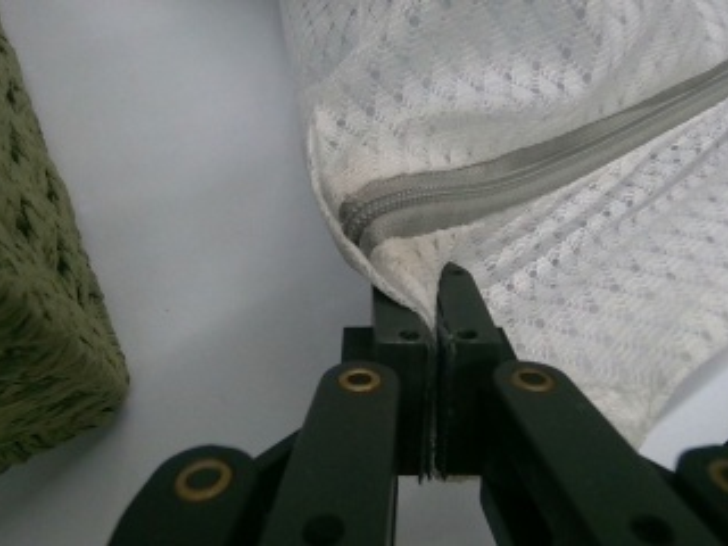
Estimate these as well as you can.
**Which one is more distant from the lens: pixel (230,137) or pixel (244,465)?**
pixel (230,137)

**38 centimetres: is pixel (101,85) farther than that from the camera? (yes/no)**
no

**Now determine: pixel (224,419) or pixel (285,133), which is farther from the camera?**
pixel (285,133)

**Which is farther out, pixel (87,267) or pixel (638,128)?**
pixel (638,128)

